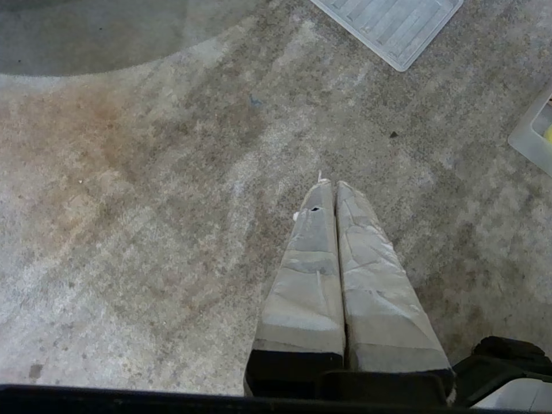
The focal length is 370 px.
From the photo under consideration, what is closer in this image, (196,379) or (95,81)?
(196,379)

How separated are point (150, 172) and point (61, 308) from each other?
0.826 feet

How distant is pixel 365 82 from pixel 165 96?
337 millimetres

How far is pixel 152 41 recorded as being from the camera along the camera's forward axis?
64.5 cm

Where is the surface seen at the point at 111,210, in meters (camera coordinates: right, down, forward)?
(-0.262, 0.006, 0.610)

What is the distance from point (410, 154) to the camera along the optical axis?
2.022ft

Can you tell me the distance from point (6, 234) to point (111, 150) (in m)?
0.209

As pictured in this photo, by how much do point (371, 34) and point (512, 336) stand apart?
560mm

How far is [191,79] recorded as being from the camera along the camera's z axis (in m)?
0.636

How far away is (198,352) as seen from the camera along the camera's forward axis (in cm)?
58.2

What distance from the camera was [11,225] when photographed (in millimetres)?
609

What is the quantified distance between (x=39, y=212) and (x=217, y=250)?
29.0 cm

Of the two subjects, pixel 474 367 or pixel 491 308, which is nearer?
pixel 474 367

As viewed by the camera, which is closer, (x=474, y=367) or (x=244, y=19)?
(x=474, y=367)

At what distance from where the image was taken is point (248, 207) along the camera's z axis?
0.608 metres

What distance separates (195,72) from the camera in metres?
0.638

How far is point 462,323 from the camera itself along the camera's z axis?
1.914 ft

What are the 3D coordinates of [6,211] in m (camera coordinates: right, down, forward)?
(-0.427, 0.007, 0.612)

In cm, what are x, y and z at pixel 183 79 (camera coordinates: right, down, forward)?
(-15.5, -21.3, 63.6)

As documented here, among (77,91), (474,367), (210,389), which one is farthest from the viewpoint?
(77,91)

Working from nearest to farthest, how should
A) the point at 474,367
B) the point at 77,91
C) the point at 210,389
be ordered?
the point at 474,367, the point at 210,389, the point at 77,91

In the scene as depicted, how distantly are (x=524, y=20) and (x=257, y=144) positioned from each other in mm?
530

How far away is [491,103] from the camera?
2.054 feet
